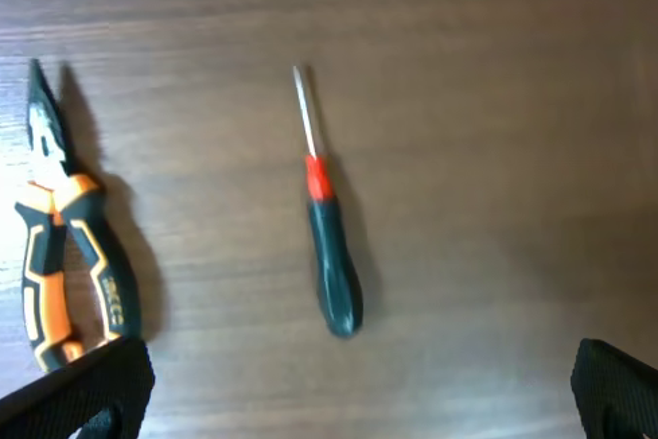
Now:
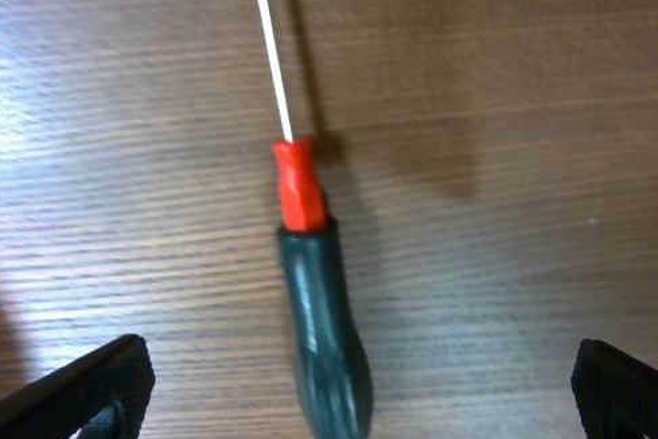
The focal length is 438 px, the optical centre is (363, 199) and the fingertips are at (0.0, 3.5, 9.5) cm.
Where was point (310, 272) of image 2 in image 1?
[325, 221]
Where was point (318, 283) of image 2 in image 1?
[329, 228]
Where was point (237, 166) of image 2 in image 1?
[283, 174]
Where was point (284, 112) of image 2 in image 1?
[310, 140]
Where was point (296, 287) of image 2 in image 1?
[317, 229]
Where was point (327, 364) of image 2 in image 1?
[335, 276]
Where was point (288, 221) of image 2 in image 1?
[312, 193]
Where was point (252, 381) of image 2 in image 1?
[291, 303]
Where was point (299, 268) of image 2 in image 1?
[318, 217]
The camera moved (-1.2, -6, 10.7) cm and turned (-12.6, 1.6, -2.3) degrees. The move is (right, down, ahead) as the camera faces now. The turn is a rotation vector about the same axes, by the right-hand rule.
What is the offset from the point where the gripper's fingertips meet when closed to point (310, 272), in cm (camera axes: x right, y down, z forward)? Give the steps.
In image 1: (325, 221)
Lens distortion: small
Without the rotation = (325, 221) rotated by (12.6, -1.6, 2.3) degrees = (313, 122)
Shift in y = 122 - 272 = -150 px
Pixels from centre = 122 - 199 = -77 px
Depth = (focal length * move down - pixels from centre * move ahead) / shift = (438 * (-6) - (-77) * 10.7) / (-150) = (-2628 - (-823.9)) / (-150) = -1804.1 / (-150) = 12.0 cm
Right of the camera = (x - centre x) * depth / focal length = (310 - 363) * 12.0 / 438 = -1.5 cm
Down from the camera = (y - centre y) * depth / focal length = (272 - 199) * 12.0 / 438 = 2.0 cm
Offset = (right, down, depth) - fingertips = (-1.5, 2.0, 12.0) - (0.0, 3.5, 9.5) = (-1.5, -1.5, 2.5) cm
Would the fingertips close on that exact spot? no
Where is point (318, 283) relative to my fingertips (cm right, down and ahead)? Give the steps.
In image 1: (329, 228)
Lens distortion: small
Without the rotation = (329, 228) rotated by (12.6, -1.6, 2.3) degrees = (317, 129)
Shift in y = 129 - 283 = -154 px
Pixels from centre = 129 - 199 = -70 px
Depth = (focal length * move down - pixels from centre * move ahead) / shift = (438 * (-6) - (-70) * 10.7) / (-154) = (-2628 - (-749)) / (-154) = -1879 / (-154) = 12.2 cm
Right of the camera = (x - centre x) * depth / focal length = (318 - 363) * 12.2 / 438 = -1.3 cm
Down from the camera = (y - centre y) * depth / focal length = (283 - 199) * 12.2 / 438 = 2.3 cm
Offset = (right, down, depth) - fingertips = (-1.3, 2.3, 12.2) - (0.0, 3.5, 9.5) = (-1.3, -1.2, 2.7) cm
Would the fingertips close on that exact spot? no
